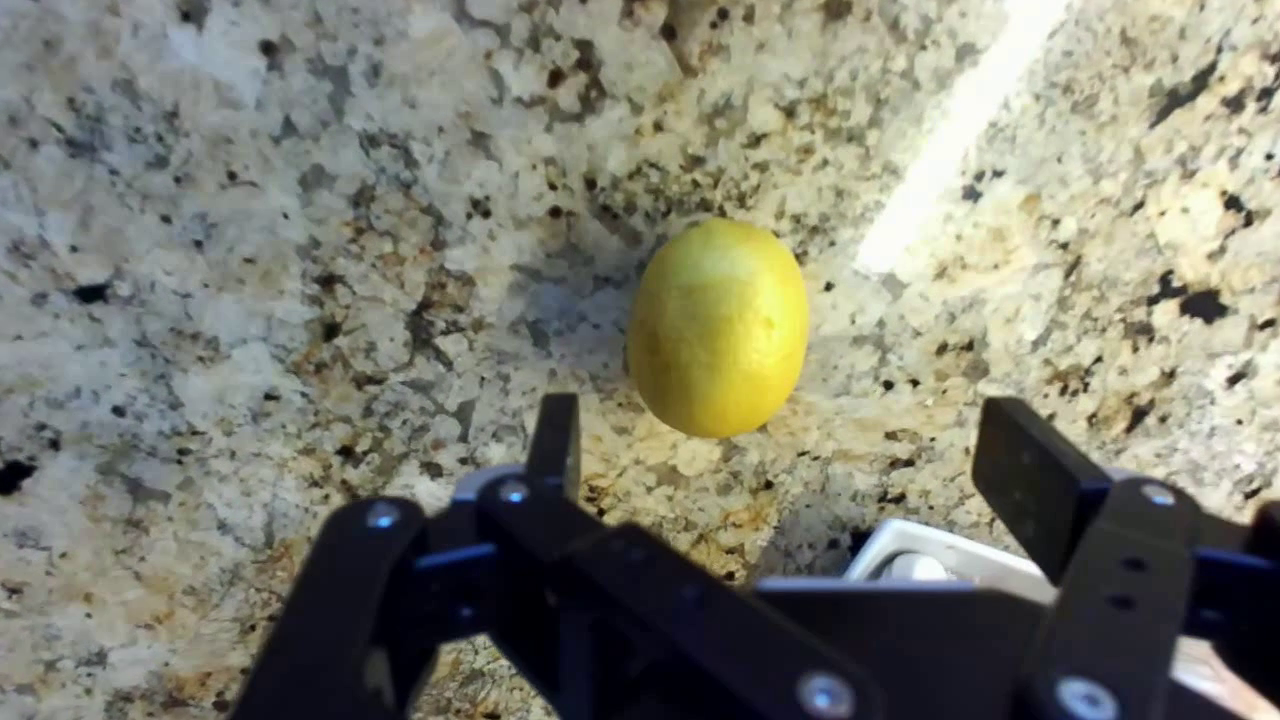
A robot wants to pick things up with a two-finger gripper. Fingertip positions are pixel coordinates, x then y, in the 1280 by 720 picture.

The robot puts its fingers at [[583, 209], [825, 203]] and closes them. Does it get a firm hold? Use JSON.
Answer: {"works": false, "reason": "slips"}

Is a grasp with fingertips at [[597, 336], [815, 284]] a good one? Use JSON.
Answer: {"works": true}

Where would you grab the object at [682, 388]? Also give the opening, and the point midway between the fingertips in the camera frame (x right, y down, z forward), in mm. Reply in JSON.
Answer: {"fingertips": [[596, 384], [824, 246]], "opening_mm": 83, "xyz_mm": [20, -14, 230]}

